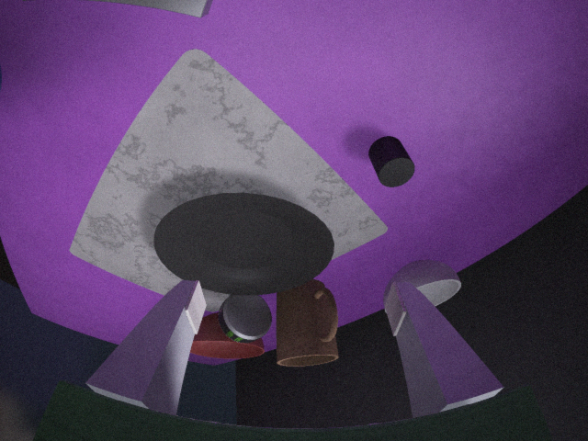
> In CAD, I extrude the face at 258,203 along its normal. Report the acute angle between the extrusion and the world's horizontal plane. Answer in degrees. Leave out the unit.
63
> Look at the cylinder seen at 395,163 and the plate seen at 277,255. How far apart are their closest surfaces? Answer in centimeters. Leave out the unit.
7
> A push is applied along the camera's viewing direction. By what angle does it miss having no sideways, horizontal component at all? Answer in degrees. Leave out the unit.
50
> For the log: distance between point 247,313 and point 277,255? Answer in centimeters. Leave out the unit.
13
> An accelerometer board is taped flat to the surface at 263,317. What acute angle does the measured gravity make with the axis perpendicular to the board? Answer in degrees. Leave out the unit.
90
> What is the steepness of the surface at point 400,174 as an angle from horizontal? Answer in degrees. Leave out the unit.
0
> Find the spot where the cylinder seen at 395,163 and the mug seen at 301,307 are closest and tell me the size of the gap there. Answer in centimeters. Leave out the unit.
19
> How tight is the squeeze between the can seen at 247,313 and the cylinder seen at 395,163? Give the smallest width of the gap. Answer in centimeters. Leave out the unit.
30
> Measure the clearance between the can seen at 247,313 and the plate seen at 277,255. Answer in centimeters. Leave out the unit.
2
